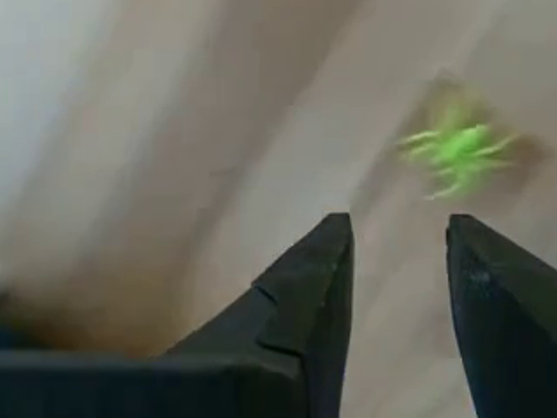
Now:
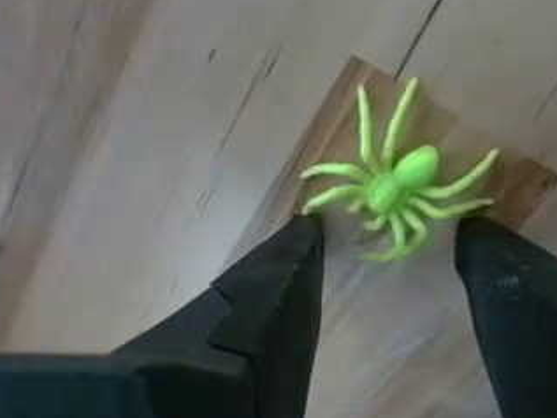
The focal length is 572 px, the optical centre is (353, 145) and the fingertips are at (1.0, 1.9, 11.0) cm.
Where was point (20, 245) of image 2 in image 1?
[234, 173]
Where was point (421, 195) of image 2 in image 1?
[474, 153]
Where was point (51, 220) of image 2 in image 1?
[254, 161]
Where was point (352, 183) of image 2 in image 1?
[436, 142]
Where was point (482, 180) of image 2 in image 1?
[510, 146]
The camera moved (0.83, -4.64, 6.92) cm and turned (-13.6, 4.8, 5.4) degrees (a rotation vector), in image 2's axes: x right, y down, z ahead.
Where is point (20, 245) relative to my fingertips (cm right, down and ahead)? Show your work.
In image 1: (234, 173)
Lens distortion: small
Without the rotation = (234, 173) rotated by (13.6, -4.8, -5.4) degrees = (177, 49)
Parallax in y = 49 − 245 = -196 px
Pixels from centre = 49 − 145 = -96 px
Depth = (focal length × move down − pixels from centre × move ahead) / parallax = (572 × (-4.64) − (-96) × 6.92) / (-196) = (-2654.08 − (-664.32)) / (-196) = -1989.76 / (-196) = 10.2 cm
Right of the camera = (x − centre x) × depth / focal length = (20 − 353) × 10.2 / 572 = -5.9 cm
Down from the camera = (y − centre y) × depth / focal length = (245 − 145) × 10.2 / 572 = 1.8 cm
Offset = (right, down, depth) − fingertips = (-5.9, 1.8, 10.2) − (1.0, 1.9, 11.0) = (-6.9, -0.1, -0.8) cm
Between the fingers? no
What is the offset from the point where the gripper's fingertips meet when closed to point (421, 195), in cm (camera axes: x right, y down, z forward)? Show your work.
In image 1: (474, 153)
Lens distortion: small
Without the rotation = (474, 153) rotated by (13.6, -4.8, -5.4) degrees = (421, 7)
Parallax in y = 7 − 195 = -188 px
Pixels from centre = 7 − 145 = -138 px
Depth = (focal length × move down − pixels from centre × move ahead) / parallax = (572 × (-4.64) − (-138) × 6.92) / (-188) = (-2654.08 − (-954.96)) / (-188) = -1699.12 / (-188) = 9.0 cm
Right of the camera = (x − centre x) × depth / focal length = (421 − 353) × 9.0 / 572 = 1.1 cm
Down from the camera = (y − centre y) × depth / focal length = (195 − 145) × 9.0 / 572 = 0.8 cm
Offset = (right, down, depth) − fingertips = (1.1, 0.8, 9.0) − (1.0, 1.9, 11.0) = (0.1, -1.1, -2.0) cm
Between the fingers? maybe
